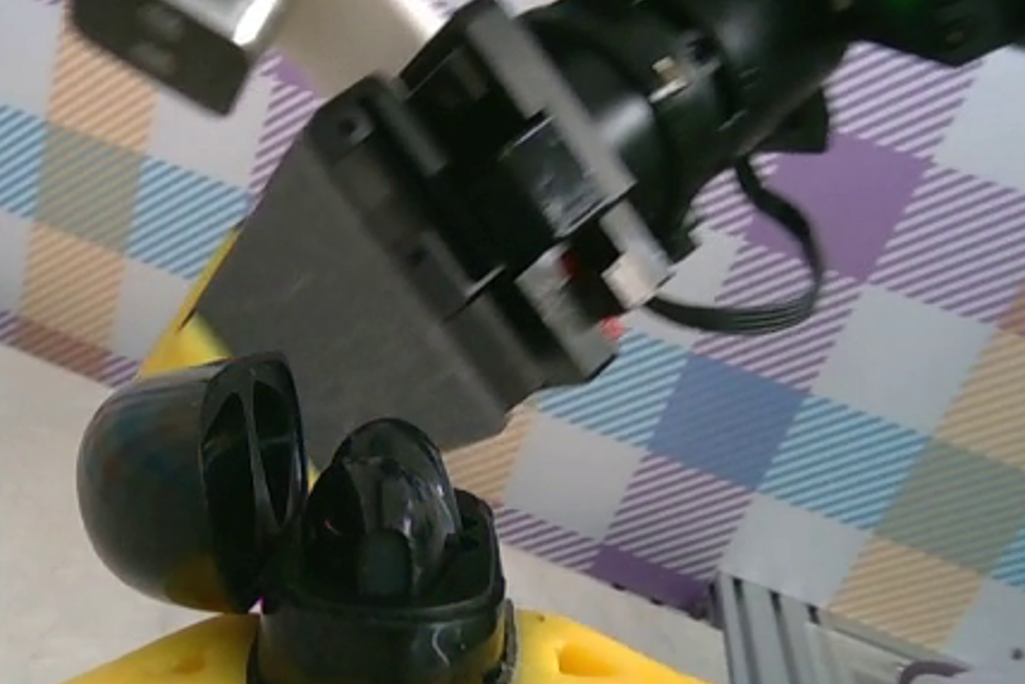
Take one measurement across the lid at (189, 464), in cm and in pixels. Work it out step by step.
Actual span ~ 2.0 cm
Edge pixels: (181, 371), (203, 609)
Span in pixels = sqrt((203 - 181)**2 + (609 - 371)**2) = 239 px
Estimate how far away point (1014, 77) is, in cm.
57.5
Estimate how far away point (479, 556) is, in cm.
7.7
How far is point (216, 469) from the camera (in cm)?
7.5
